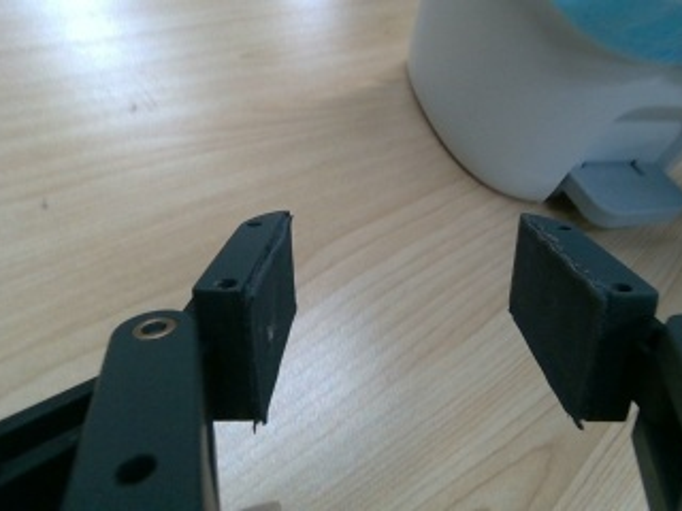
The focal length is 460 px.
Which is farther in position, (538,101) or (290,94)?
(290,94)

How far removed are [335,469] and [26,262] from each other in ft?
0.487

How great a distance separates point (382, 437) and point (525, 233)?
10.3 centimetres

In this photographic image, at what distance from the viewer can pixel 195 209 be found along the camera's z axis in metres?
0.226

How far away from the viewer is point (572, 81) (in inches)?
8.02

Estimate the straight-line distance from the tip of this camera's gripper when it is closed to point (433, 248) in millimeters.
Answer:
132

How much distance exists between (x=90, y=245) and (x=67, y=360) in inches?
2.10

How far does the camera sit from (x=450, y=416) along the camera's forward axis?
18.2 cm

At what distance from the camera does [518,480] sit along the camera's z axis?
17.0 cm

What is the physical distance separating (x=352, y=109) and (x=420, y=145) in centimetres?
5.0

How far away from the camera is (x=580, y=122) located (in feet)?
0.722

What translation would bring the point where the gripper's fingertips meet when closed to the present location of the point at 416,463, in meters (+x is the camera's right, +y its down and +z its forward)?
(0.015, 0.082, 0.062)

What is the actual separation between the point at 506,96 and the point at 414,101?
93 mm

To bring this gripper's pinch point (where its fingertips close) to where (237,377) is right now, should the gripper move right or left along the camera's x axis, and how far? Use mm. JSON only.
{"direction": "left", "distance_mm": 31}

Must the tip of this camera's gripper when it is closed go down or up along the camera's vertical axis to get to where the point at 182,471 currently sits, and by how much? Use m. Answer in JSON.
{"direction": "down", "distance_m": 0.028}

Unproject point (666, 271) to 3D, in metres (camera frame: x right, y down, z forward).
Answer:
(0.187, 0.009, 0.252)

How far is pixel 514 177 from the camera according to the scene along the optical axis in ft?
0.836

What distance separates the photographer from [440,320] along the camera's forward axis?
0.685ft

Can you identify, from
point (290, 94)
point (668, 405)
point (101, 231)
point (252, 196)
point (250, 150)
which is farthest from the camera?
point (290, 94)

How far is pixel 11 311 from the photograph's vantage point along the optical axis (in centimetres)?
18.3

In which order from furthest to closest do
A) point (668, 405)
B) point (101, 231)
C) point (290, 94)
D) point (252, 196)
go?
point (290, 94)
point (252, 196)
point (101, 231)
point (668, 405)

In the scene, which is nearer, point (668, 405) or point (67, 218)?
point (668, 405)

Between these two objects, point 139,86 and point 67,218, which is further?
point 139,86

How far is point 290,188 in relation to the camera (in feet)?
0.803

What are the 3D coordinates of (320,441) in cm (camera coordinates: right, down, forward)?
(-0.7, 6.8, 16.9)

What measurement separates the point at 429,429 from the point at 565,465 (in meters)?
0.057

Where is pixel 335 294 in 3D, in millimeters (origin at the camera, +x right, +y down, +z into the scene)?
(-2, 18, 209)
